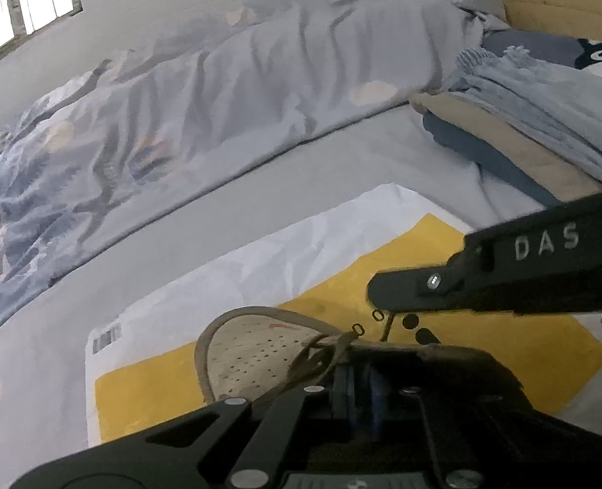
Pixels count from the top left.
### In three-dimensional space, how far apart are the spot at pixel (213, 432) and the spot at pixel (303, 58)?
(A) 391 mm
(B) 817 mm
(B) 817 mm

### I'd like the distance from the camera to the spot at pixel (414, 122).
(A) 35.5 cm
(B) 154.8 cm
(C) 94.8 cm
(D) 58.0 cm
(D) 58.0 cm

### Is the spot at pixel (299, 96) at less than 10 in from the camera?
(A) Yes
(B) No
(B) No

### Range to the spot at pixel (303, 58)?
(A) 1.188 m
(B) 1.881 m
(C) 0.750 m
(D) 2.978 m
(C) 0.750 m

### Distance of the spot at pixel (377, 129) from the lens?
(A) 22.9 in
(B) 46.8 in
(A) 22.9 in

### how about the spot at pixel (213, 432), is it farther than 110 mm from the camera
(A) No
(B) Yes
(A) No

